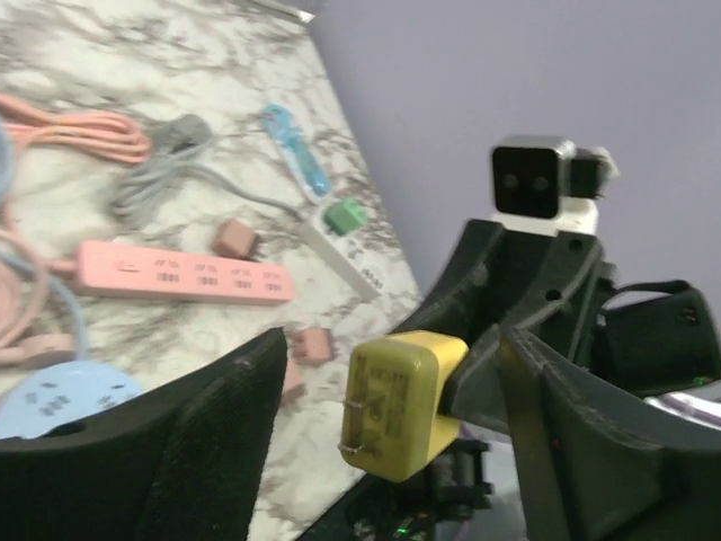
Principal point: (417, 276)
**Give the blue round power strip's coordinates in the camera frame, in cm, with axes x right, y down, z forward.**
[-26.0, 8.6, 37.3]

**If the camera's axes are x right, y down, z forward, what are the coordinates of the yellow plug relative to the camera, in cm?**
[-0.6, 4.9, 15.4]

